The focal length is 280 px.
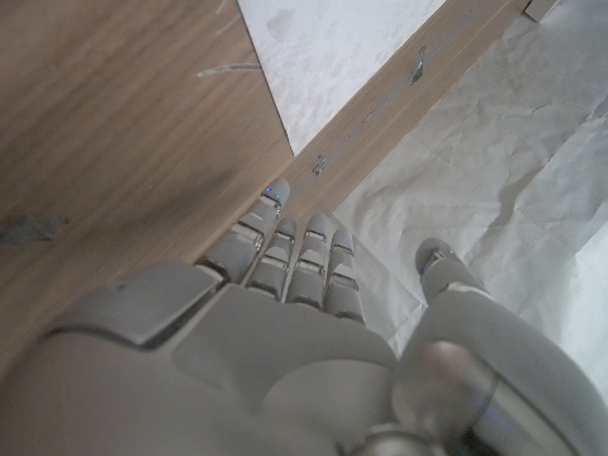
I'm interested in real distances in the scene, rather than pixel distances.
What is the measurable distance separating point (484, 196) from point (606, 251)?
21.0 centimetres

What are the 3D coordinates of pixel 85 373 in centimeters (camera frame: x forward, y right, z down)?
(5.1, -3.7, 2.3)

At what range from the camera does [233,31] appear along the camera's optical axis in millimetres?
122

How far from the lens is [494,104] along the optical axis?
0.565 metres

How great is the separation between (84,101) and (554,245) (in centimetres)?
62.5

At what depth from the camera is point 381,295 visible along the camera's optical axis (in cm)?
53.2

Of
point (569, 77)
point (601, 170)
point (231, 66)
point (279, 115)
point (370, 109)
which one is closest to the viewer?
point (231, 66)

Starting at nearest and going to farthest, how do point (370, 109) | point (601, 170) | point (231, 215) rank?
point (231, 215), point (370, 109), point (601, 170)

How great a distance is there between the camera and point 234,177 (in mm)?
204

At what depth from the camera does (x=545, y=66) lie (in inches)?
22.26

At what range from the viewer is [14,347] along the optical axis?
15.8 cm

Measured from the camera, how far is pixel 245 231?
0.126 metres

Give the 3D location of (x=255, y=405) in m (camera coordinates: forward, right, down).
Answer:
(0.053, -0.009, 0.031)

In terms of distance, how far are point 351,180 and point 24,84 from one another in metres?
0.447

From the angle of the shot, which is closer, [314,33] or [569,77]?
[314,33]

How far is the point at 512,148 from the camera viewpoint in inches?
20.77

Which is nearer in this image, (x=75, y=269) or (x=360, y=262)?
(x=75, y=269)

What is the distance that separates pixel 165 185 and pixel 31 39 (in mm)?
80

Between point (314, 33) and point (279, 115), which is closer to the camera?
point (314, 33)

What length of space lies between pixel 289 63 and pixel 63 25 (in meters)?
0.103

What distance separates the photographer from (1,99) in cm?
8.5

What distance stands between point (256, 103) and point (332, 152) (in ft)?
0.550

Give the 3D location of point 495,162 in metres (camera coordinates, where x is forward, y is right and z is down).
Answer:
(0.529, 0.377, -0.118)
